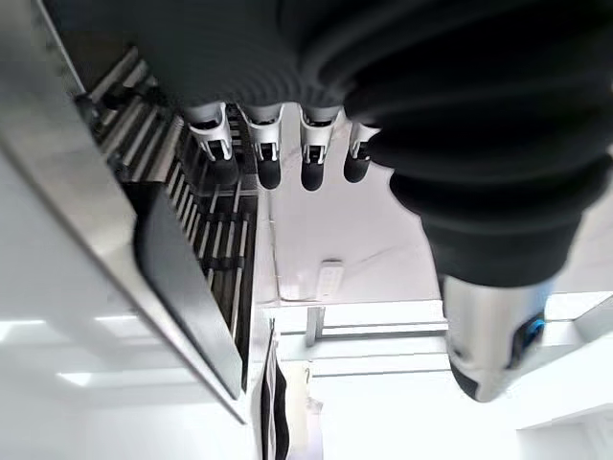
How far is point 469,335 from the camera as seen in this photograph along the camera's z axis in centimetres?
9.8

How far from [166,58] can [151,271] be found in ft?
0.175

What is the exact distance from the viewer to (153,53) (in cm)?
6.9

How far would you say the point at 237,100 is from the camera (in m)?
0.087

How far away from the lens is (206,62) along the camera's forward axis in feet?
0.236

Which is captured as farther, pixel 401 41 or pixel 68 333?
pixel 68 333

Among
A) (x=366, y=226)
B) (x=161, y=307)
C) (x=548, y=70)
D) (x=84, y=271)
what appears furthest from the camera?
(x=366, y=226)

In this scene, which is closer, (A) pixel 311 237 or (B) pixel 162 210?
(B) pixel 162 210

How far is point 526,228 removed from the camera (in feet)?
0.201

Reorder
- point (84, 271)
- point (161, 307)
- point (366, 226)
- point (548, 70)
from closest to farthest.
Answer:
point (548, 70) → point (84, 271) → point (161, 307) → point (366, 226)

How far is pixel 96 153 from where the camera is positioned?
6.0 centimetres

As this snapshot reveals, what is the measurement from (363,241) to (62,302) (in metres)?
0.860

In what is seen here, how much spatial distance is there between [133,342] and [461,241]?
101 mm

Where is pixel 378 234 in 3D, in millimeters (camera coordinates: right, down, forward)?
(196, -34, 878)

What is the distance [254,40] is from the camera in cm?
6.3

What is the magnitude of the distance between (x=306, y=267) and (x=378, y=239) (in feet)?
0.821

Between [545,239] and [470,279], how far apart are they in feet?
0.061

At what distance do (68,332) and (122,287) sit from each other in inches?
0.61

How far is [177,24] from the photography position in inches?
2.48

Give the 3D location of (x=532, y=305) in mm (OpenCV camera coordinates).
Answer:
(58, 16, 78)

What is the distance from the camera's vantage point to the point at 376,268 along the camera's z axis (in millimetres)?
1007

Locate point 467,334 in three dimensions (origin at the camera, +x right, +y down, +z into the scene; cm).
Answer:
(5.1, 2.9, 9.8)
